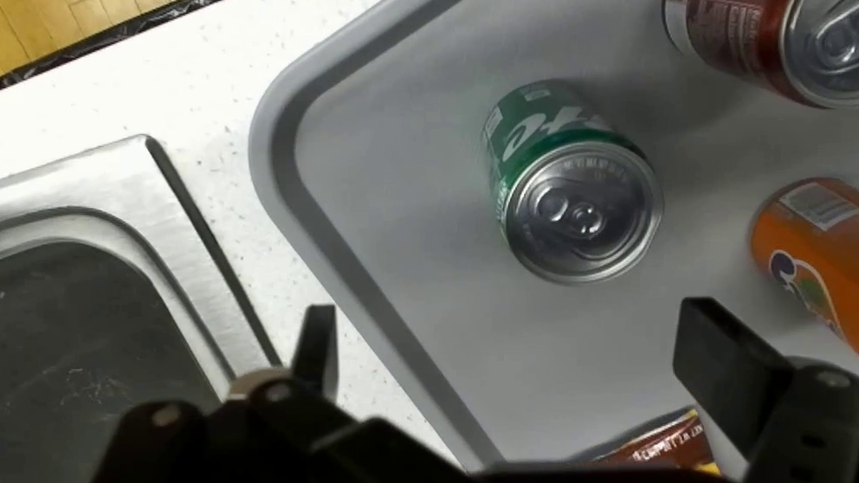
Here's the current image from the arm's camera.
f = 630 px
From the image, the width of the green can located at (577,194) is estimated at 5.2 centimetres.
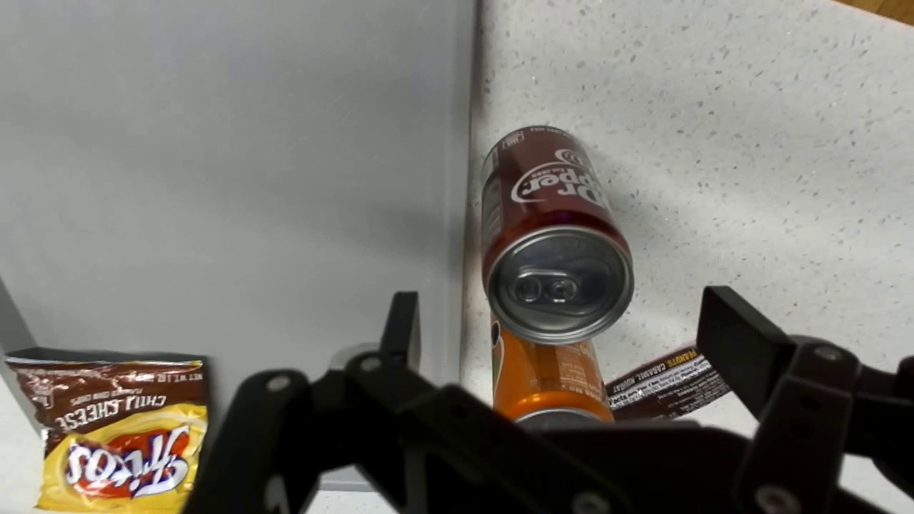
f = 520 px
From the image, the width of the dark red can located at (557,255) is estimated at 5.1 centimetres.
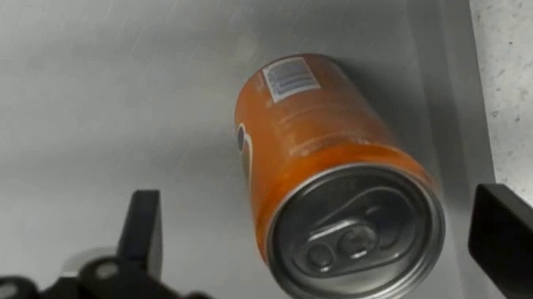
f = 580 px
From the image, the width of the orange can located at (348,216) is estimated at 5.5 centimetres.
